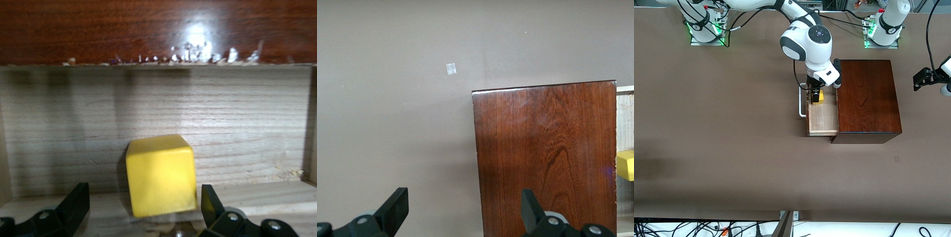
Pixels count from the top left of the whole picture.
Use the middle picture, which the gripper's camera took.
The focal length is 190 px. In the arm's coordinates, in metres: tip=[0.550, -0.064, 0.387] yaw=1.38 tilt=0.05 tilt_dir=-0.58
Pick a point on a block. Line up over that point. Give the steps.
Block: pixel (625, 165)
Going straight down, the gripper lands at: (476, 124)
Gap right in the picture ≈ 0.318 m
Gap up in the picture ≈ -0.070 m
Picture right, in the arm's axes = (cos(yaw), sin(yaw)) = (cos(1.38), sin(1.38)) = (0.190, 0.982)
Picture up, in the arm's axes = (-sin(yaw), cos(yaw)) = (-0.982, 0.190)
Move = gap right × picture right + gap up × picture up = 0.318 × (0.190, 0.982) + (-0.070) × (-0.982, 0.190) = (0.129, 0.299) m
New position = tip + move = (0.550, -0.064) + (0.129, 0.299) = (0.679, 0.235) m
Distance to move = √(0.129² + 0.299²) = 0.326 m
Lined up before moving (within 0.02 m)? 0.326 ≥ 0.02, so no
